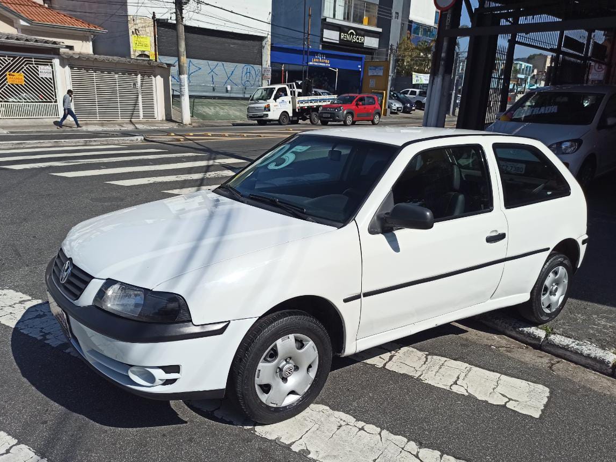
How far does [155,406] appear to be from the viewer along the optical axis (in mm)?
3128

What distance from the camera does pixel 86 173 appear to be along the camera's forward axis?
1014cm

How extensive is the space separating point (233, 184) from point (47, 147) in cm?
1252

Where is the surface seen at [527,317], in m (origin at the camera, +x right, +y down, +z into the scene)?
(1.88, 0.74, 4.47)

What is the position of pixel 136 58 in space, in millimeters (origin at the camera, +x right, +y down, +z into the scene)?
(-8557, -8584, 25893)

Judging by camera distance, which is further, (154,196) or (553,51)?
(553,51)

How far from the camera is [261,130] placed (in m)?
23.4

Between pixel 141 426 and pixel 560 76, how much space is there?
53.3 feet

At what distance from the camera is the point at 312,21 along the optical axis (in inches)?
1764

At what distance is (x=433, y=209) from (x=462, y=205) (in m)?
0.25

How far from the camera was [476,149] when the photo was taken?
155 inches

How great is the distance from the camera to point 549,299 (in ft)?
14.8

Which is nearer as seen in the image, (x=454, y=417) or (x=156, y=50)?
(x=454, y=417)

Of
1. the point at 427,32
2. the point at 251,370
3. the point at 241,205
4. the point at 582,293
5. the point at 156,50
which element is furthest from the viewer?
the point at 427,32

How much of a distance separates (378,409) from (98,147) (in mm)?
13515

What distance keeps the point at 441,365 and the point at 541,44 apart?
11690 millimetres

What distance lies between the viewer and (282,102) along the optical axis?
2793 centimetres

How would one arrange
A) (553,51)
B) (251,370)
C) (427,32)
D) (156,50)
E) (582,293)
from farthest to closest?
(427,32)
(156,50)
(553,51)
(582,293)
(251,370)

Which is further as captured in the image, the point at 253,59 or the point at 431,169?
the point at 253,59

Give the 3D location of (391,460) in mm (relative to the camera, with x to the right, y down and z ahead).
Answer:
(445, 1222, 2768)

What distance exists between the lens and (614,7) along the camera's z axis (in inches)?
446

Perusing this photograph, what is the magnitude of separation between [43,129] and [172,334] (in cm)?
2071

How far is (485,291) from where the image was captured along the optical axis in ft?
12.9
